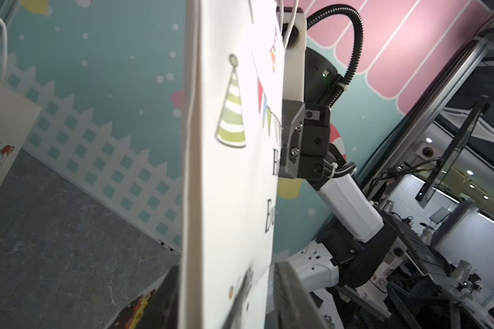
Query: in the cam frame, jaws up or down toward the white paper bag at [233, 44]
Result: It has to go up to point at the white paper bag at [233, 44].
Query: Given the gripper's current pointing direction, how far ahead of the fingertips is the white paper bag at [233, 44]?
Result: The white paper bag at [233, 44] is 1.9 cm ahead.
